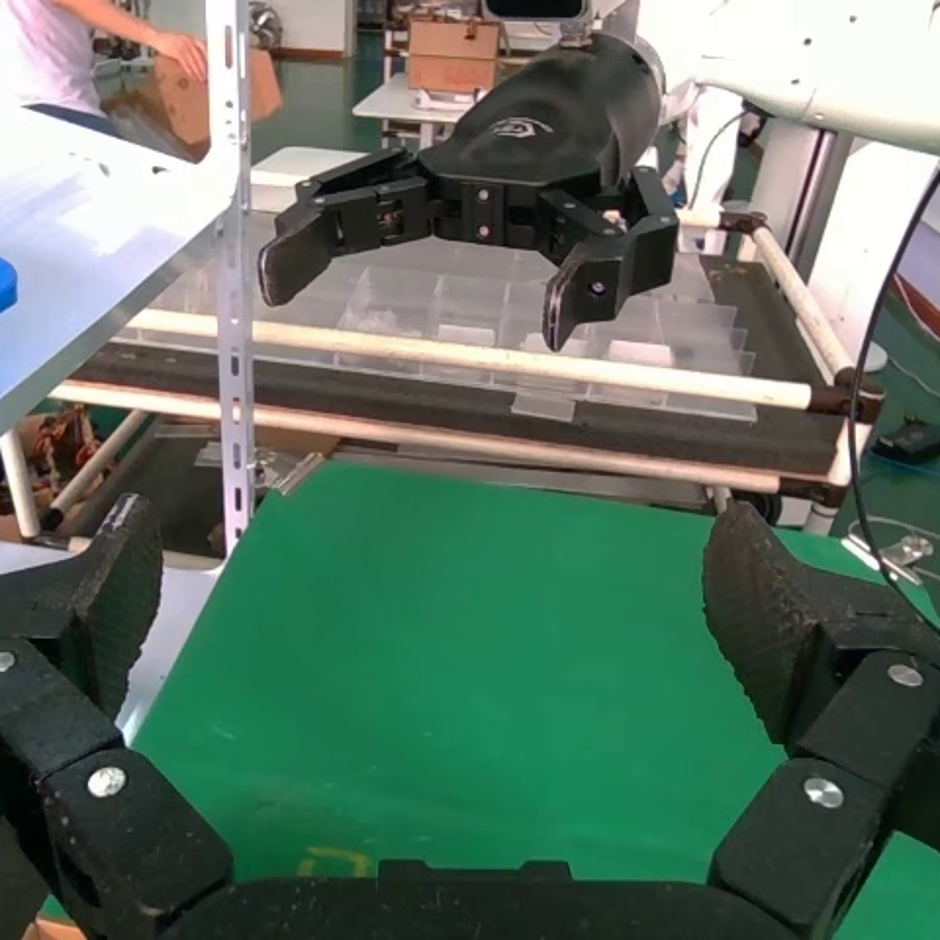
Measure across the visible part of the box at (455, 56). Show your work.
Physical size ≈ 32.5 cm
Opposite edges: (410, 54), (496, 58)
Size in pixels = √((496 - 410)² + (58 - 54)²) = 86 px
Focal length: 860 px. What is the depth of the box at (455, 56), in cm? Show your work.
Distance from the camera = focal length × physical size / size in pixels = 860 × 32.5 / 86 = 325.0 cm
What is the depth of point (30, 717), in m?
0.10
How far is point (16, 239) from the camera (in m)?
0.49
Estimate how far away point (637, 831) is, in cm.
51.0
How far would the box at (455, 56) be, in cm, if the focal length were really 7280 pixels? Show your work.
Distance from the camera = focal length × physical size / size in pixels = 7280 × 32.5 / 86 = 2751.2 cm
